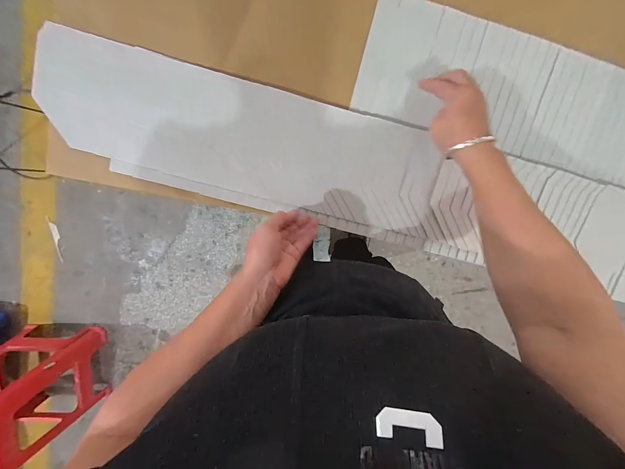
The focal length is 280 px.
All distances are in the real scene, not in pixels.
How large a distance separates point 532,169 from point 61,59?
0.743 meters

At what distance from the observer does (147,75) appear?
41.0 centimetres

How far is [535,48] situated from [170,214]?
1315 mm

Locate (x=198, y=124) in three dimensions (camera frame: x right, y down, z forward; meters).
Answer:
(-0.176, -0.169, 0.428)

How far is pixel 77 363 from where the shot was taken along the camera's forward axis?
122.3 cm

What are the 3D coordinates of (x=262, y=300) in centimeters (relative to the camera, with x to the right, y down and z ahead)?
(-6.0, 7.9, 33.2)

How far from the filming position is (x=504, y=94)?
0.456 m

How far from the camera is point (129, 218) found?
1239mm

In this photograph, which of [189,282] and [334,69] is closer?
[334,69]

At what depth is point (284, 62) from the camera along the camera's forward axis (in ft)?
1.535

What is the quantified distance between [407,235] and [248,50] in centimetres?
41.5

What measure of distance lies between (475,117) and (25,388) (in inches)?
63.00

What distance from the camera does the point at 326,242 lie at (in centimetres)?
129.4

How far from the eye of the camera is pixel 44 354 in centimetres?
135.4

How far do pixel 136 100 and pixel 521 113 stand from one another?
61.6 cm

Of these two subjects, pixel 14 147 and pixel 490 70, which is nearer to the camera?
pixel 490 70

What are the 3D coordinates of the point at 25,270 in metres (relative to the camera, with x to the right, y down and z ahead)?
(-1.283, 0.162, 1.236)

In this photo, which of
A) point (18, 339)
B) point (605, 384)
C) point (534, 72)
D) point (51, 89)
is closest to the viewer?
point (605, 384)

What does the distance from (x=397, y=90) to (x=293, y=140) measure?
18.6 centimetres

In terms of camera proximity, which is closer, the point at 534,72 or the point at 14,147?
the point at 534,72

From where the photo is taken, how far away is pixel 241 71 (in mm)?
456

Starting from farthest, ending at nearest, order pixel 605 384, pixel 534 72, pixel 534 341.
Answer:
pixel 534 72 → pixel 534 341 → pixel 605 384

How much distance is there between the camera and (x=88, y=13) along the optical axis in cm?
40.6
